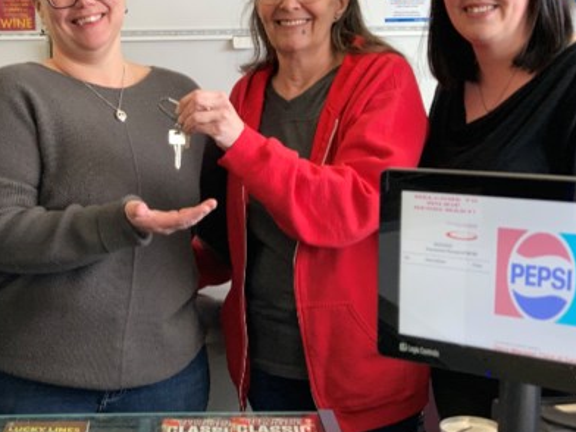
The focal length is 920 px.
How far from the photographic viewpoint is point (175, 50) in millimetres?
3936

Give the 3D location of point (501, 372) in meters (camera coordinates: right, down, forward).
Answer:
(0.24, 0.18, 1.09)

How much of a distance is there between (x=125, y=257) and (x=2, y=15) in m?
2.37

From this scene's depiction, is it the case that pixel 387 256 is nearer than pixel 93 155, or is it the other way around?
pixel 387 256

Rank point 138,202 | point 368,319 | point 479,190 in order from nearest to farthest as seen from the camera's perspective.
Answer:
1. point 479,190
2. point 138,202
3. point 368,319

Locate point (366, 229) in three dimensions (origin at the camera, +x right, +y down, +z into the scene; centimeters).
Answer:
(15, 3, 181)

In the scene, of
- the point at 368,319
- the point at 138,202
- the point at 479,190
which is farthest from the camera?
the point at 368,319

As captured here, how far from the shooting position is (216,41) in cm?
395

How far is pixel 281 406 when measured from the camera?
1983mm

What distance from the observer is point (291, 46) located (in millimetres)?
1976

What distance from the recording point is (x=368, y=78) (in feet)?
6.29

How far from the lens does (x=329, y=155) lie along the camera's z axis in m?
1.90

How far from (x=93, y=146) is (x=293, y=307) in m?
0.53

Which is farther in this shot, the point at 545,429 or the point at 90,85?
the point at 90,85

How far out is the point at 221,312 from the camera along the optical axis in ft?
7.42

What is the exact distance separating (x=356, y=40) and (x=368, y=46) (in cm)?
3

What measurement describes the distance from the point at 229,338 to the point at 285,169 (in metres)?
0.49

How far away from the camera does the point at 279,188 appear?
1735mm

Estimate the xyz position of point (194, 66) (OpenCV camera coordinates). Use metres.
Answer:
(-0.40, -0.63, 3.98)

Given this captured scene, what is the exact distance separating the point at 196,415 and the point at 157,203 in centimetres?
56

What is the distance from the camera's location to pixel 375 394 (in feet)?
6.30

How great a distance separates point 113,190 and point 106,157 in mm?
66
